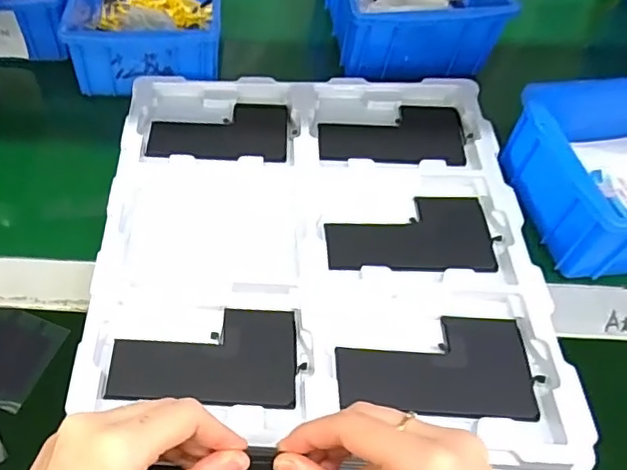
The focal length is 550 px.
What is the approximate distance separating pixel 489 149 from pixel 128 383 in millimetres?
310

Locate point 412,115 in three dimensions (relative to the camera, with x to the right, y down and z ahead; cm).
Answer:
(7.2, -9.0, 48.2)

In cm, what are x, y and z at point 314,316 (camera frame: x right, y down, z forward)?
(-0.1, 5.0, 33.3)

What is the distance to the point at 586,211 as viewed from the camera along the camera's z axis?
0.389m

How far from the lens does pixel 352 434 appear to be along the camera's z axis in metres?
0.227

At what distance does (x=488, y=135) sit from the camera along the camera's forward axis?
46.0 cm

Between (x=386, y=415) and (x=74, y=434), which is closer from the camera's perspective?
(x=74, y=434)

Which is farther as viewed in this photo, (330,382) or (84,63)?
(84,63)

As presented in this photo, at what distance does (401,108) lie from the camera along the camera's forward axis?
487mm

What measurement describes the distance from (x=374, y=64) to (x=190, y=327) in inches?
12.57

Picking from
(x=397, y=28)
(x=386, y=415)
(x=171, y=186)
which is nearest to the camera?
(x=386, y=415)

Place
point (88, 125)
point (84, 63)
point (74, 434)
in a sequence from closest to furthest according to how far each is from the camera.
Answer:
point (74, 434) < point (84, 63) < point (88, 125)

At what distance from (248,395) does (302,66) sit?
1.548 ft

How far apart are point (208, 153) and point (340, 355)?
188 mm

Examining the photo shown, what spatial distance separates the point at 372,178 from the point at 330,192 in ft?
0.108

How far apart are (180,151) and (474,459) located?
297mm

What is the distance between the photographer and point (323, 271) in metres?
0.358

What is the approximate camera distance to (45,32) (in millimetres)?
491

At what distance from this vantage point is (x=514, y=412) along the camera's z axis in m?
0.318

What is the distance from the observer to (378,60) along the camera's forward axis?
1.750 feet

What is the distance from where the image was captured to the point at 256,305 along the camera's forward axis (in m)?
0.338

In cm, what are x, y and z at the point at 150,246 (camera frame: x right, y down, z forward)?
(-10.8, 0.7, 35.2)

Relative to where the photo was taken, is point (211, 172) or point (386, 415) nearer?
point (386, 415)
